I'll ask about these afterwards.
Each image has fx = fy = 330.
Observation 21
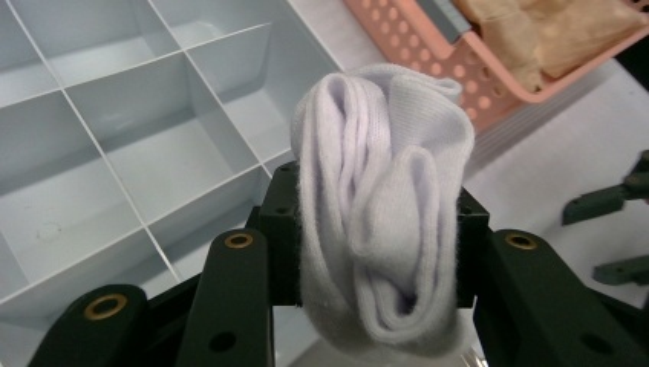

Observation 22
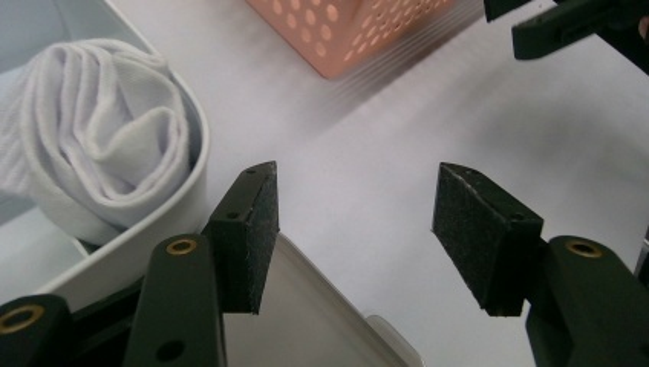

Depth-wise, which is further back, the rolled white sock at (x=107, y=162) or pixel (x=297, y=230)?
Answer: pixel (x=297, y=230)
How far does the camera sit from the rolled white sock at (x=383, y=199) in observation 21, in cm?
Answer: 6.9cm
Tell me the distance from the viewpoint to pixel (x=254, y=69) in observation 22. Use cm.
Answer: 23.5cm
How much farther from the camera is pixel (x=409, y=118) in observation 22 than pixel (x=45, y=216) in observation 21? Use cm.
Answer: 7.4cm
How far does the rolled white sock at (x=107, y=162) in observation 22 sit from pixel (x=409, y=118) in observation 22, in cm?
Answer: 20.9cm
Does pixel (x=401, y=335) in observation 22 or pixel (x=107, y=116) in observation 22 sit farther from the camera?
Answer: pixel (x=401, y=335) in observation 22
